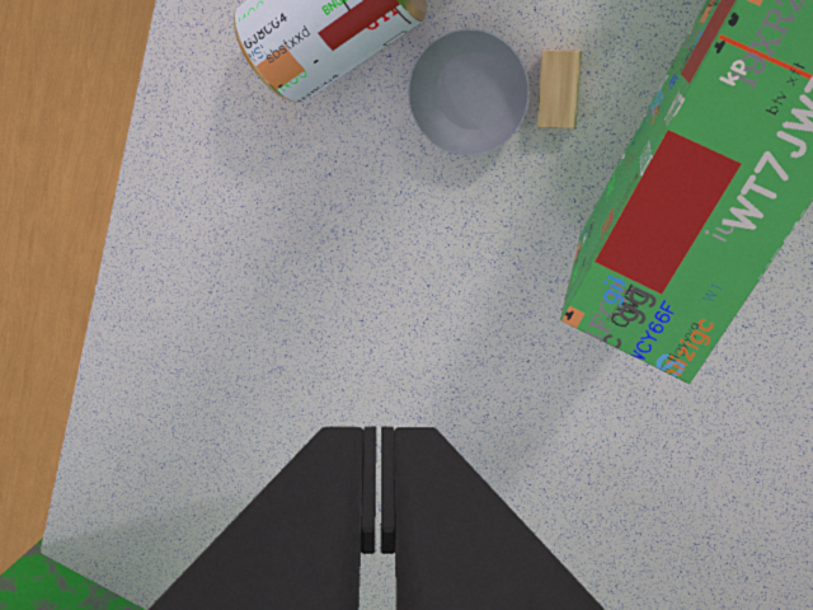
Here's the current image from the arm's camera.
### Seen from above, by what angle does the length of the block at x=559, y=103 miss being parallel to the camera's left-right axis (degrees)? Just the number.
90

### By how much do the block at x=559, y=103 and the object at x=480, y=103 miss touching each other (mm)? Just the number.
7

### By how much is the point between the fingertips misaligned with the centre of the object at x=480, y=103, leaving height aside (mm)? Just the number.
73

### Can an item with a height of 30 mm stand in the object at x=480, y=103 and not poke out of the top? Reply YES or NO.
NO

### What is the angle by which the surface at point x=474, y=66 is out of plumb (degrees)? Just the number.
90

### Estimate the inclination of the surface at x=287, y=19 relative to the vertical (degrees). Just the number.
83

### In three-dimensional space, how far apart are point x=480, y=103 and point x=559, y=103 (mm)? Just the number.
56

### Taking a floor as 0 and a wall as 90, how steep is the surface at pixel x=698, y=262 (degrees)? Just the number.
0

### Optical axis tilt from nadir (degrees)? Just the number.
25

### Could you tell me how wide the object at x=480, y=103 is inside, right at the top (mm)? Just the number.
81

